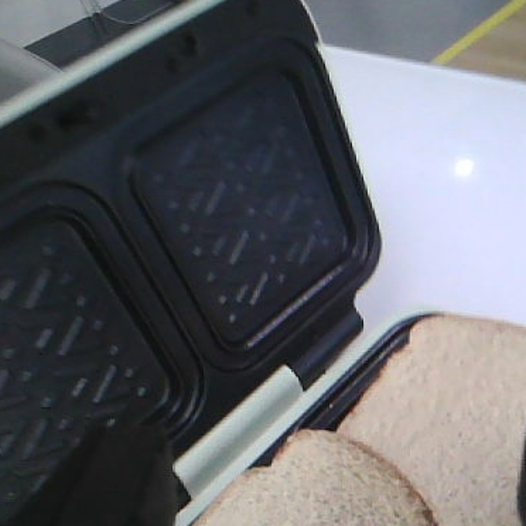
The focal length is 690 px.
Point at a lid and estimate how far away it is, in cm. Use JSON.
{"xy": [143, 238], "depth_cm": 29.5}
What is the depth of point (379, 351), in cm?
37.8
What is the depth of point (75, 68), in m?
0.26
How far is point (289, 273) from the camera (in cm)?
35.5
